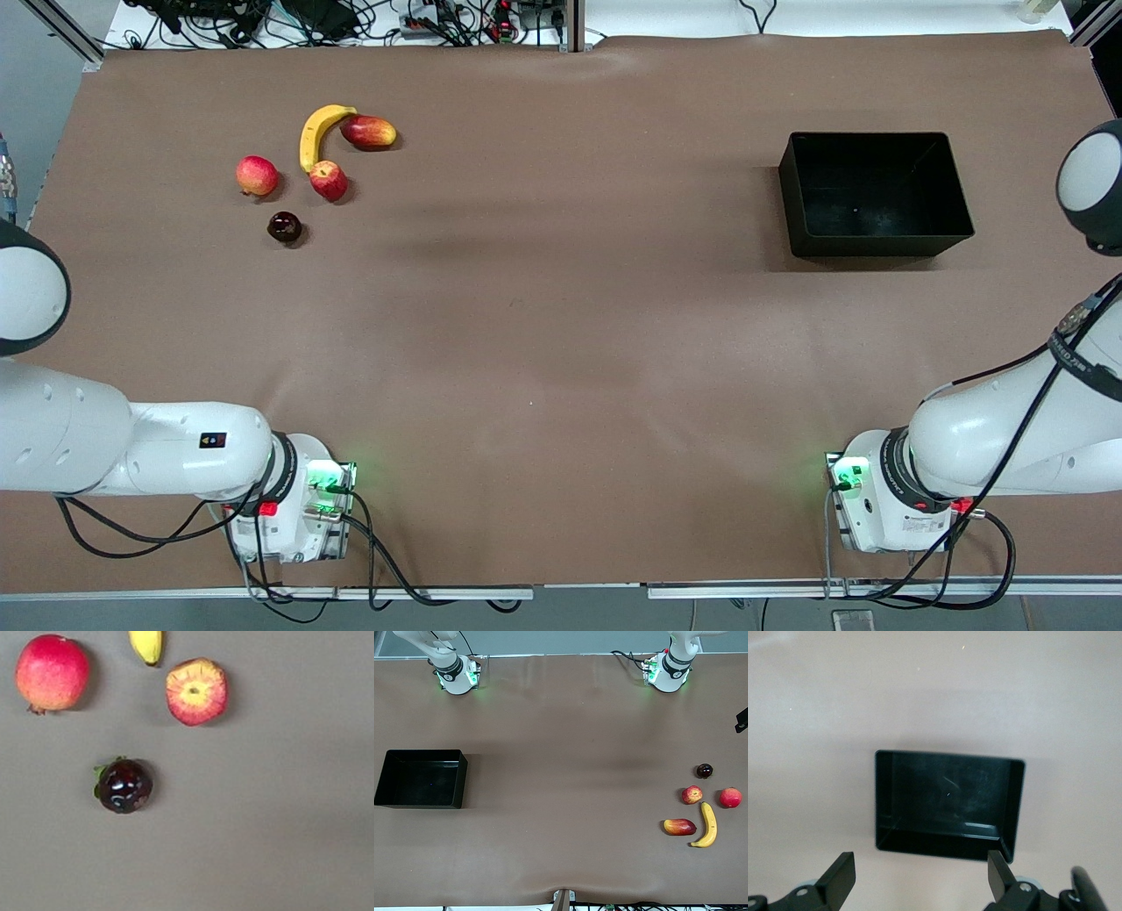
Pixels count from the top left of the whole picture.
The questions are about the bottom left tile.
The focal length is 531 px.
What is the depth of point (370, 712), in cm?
60.2
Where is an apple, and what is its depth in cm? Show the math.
Pixel: (194, 691)
Opposite edges: (196, 658), (196, 725)
Size in pixels = 725 − 658 = 67 px
Physical size ≈ 6.8 cm
Depth = focal length × physical size ÷ size in pixels = 531 × 6.8 ÷ 67 = 53.9 cm
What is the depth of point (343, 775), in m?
0.614
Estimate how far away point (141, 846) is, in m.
0.634
